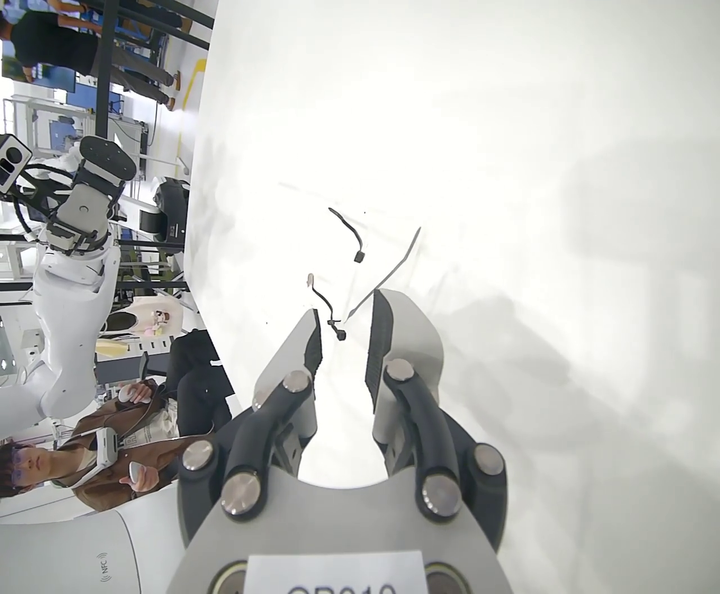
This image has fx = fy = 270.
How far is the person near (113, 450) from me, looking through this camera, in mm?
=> I'd estimate 954 mm.
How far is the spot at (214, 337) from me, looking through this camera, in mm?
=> I'd estimate 437 mm.
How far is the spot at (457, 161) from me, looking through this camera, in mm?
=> I'd estimate 134 mm.
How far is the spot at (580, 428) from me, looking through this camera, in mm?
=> I'd estimate 102 mm.
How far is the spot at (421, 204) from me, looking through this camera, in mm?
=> I'd estimate 152 mm.
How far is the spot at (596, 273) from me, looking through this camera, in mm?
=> I'd estimate 96 mm.
